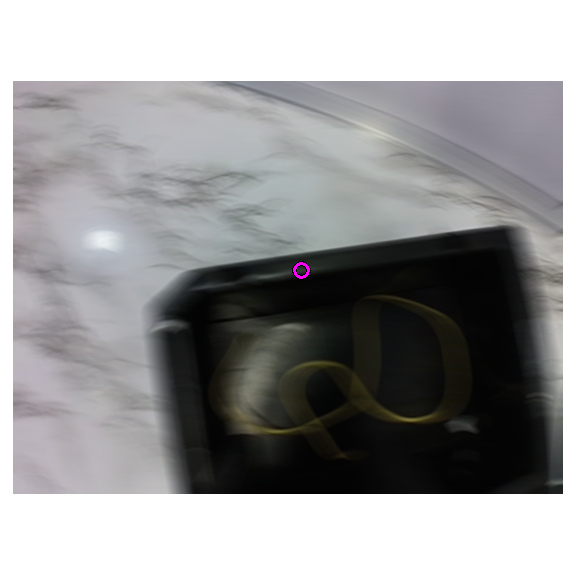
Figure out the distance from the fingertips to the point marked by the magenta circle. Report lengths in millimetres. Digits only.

67

